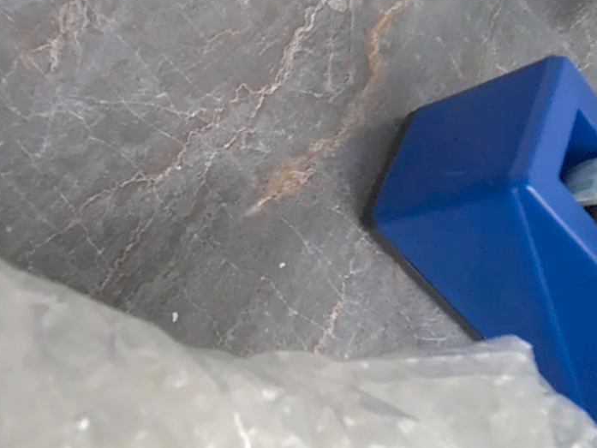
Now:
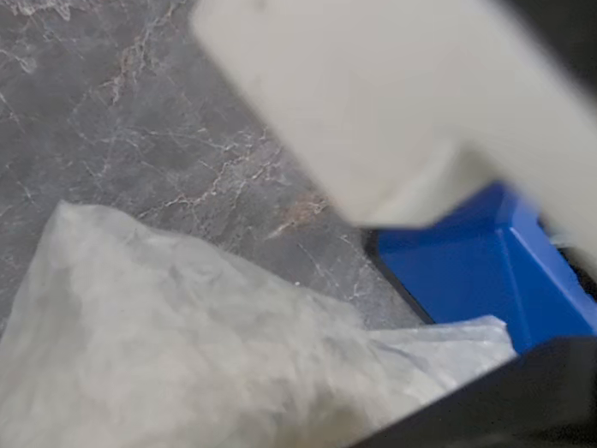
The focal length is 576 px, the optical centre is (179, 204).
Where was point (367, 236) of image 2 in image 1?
[362, 206]
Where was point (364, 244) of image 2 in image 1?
[359, 214]
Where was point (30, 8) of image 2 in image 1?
out of view
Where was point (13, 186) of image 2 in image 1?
out of view
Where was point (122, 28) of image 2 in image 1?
out of view
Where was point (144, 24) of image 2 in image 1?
out of view
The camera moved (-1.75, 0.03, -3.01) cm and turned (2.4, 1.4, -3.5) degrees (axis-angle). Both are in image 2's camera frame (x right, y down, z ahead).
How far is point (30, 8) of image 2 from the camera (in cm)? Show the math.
Same point in image 1: out of view, so can't triangulate
Estimated depth ≈ 19.9 cm
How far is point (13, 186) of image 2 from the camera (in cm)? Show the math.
Same point in image 1: out of view, so can't triangulate
Estimated depth ≈ 18.5 cm
